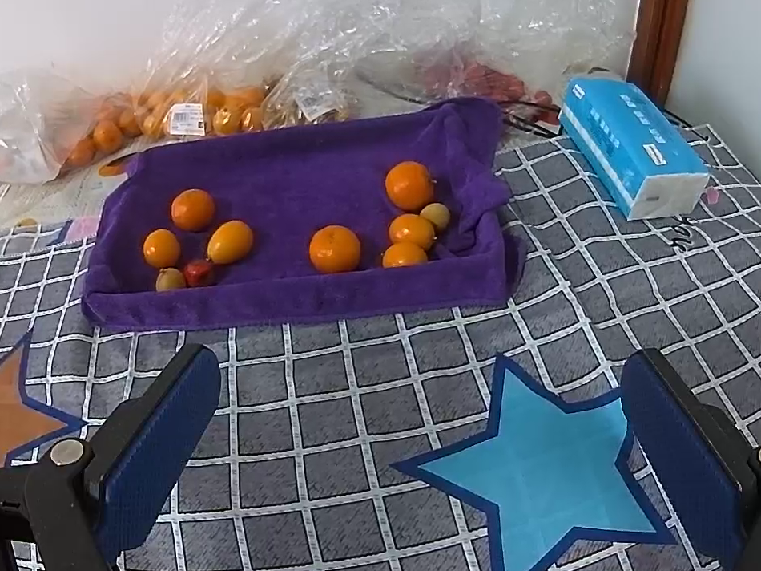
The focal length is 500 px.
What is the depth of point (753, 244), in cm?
38.5
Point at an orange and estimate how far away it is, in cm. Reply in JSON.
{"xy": [334, 247], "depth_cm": 36.8}
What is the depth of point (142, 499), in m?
0.066
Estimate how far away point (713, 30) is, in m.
0.541
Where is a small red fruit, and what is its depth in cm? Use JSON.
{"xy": [200, 271], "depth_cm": 35.9}
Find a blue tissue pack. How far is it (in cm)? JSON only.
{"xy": [637, 155], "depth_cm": 39.5}
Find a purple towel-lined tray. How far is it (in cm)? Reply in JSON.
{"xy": [292, 295], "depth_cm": 33.8}
